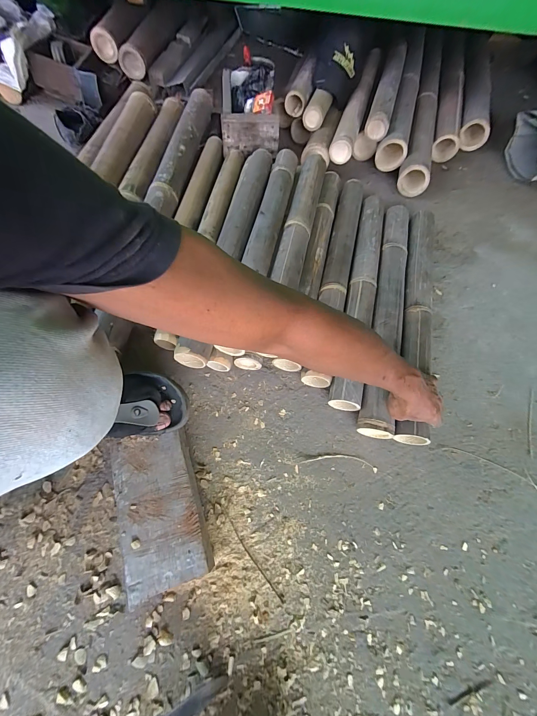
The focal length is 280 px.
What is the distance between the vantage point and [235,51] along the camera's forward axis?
1376mm

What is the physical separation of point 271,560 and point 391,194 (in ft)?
3.433

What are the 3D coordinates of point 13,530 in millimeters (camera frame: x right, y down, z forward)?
(-444, 301, 489)

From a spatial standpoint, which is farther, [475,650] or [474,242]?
[474,242]

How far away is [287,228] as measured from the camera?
0.658 m

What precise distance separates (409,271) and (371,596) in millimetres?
680

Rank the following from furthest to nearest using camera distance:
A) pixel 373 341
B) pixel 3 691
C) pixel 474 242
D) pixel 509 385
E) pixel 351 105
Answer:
pixel 351 105
pixel 474 242
pixel 509 385
pixel 3 691
pixel 373 341

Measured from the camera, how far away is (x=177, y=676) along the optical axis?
0.423 m

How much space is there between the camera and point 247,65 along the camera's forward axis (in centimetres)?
96.3

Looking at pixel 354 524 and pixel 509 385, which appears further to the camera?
pixel 509 385

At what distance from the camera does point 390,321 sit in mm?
611

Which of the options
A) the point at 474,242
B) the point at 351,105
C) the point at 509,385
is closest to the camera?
the point at 509,385

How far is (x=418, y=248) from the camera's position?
2.379 feet

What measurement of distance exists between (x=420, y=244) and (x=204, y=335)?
0.736 metres

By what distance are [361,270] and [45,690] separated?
91.9 centimetres

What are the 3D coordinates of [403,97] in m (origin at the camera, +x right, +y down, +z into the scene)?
(0.465, -0.895, 0.966)

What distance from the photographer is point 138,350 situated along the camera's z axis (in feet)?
1.964

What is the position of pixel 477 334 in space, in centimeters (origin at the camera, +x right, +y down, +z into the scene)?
(51.5, -5.8, 69.1)

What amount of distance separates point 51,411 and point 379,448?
56.1 cm

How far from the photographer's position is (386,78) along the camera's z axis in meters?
0.978

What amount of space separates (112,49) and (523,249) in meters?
1.485

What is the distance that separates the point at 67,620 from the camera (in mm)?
442

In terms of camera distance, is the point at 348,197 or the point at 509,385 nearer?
the point at 509,385
